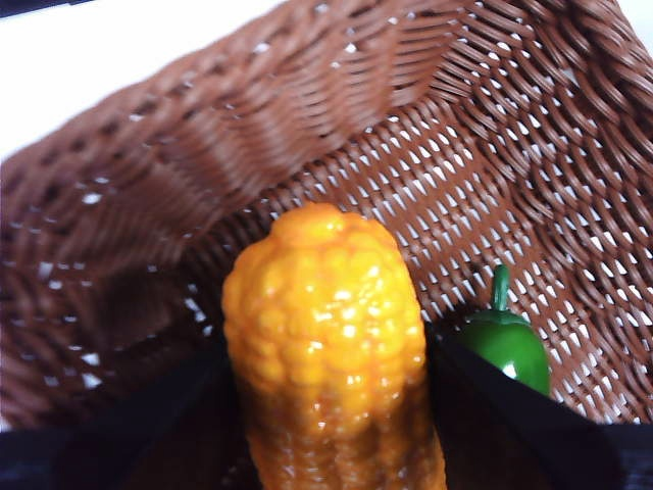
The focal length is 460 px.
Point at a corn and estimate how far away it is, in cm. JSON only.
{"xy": [327, 347], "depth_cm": 9.8}
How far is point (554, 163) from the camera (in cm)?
19.0
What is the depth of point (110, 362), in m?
0.160
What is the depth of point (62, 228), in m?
0.154
